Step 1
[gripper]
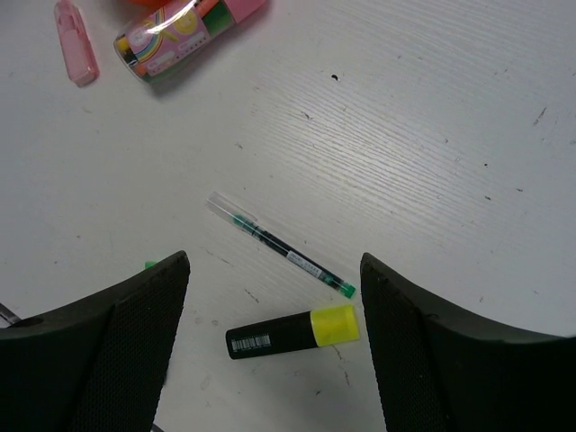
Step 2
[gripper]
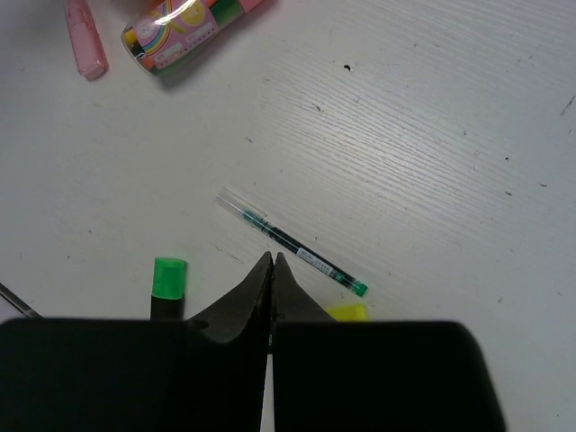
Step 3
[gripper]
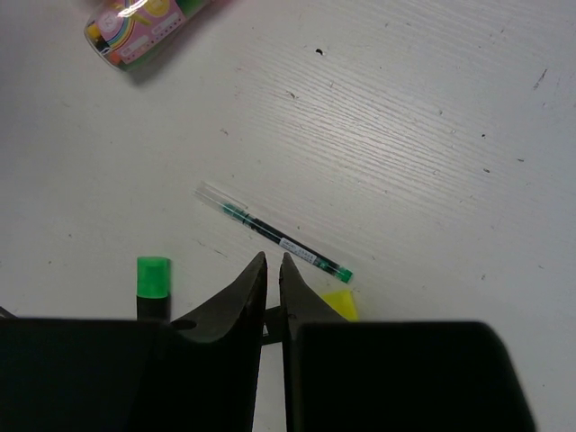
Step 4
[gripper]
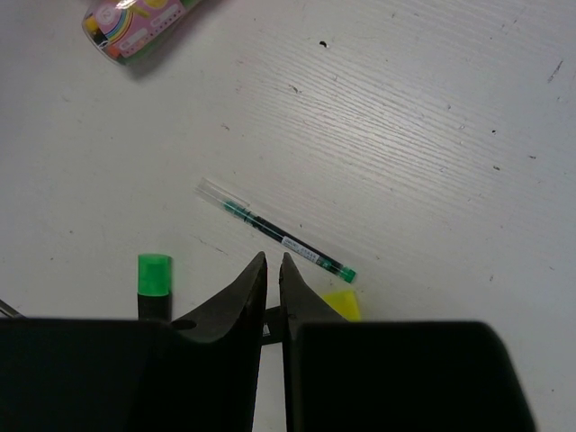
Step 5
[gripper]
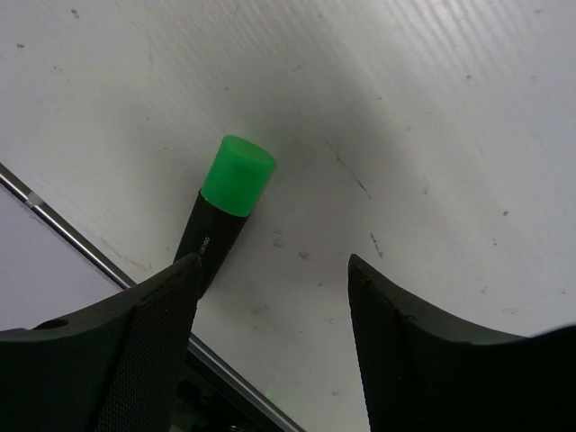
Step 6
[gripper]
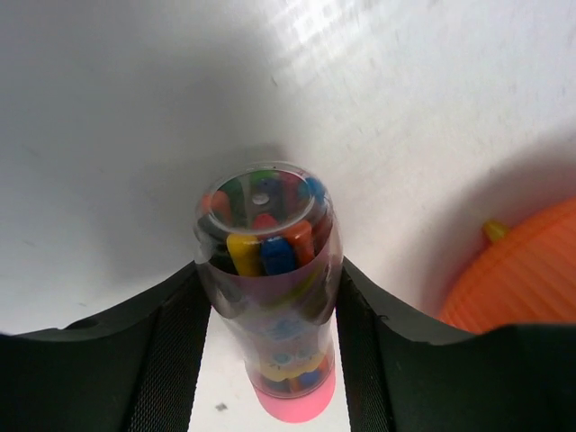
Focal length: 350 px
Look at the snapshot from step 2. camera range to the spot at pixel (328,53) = 28cm.
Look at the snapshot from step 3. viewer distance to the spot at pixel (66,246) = 33cm.
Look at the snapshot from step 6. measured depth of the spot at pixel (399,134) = 14cm.
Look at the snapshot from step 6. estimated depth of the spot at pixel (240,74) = 11cm.
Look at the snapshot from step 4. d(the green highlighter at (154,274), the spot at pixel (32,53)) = 24cm.
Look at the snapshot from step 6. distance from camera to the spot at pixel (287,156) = 13cm.
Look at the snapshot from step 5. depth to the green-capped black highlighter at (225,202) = 17cm.
